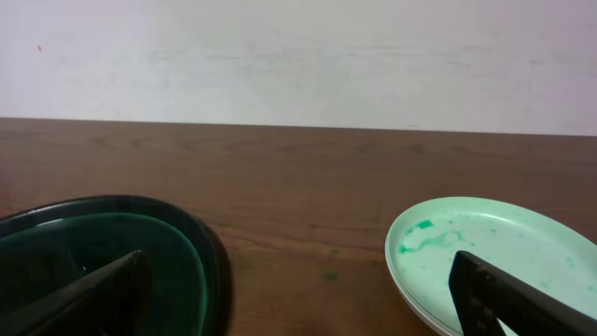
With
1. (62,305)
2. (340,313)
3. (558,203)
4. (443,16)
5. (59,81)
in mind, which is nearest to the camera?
(62,305)

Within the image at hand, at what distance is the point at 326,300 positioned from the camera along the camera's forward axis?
27.7cm

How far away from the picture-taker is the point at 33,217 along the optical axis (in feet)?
1.233

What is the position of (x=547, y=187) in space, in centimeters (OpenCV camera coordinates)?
(34.7, 2.8, 41.4)

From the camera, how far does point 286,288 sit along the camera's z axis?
0.291 metres

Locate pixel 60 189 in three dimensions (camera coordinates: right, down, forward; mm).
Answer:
(-370, 35, 471)

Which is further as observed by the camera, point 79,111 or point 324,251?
point 79,111

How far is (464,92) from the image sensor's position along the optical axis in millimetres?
547

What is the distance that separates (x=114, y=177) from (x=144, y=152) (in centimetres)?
8.9

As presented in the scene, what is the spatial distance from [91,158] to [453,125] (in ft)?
2.244

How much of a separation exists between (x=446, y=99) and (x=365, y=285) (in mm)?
417

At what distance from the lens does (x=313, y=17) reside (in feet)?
1.744

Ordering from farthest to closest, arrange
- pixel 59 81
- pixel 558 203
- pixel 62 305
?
pixel 59 81
pixel 558 203
pixel 62 305

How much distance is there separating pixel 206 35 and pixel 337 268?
0.496 meters

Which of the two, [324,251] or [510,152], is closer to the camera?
[324,251]

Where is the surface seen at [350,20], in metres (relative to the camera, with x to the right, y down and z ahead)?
(0.095, -0.254, 0.523)

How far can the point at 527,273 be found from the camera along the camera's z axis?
278mm

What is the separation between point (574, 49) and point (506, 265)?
428 millimetres

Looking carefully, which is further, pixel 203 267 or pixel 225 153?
pixel 225 153

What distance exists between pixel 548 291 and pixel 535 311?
267mm

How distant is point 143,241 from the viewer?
1.137ft

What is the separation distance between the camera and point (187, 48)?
0.599 metres

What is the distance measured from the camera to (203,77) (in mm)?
623
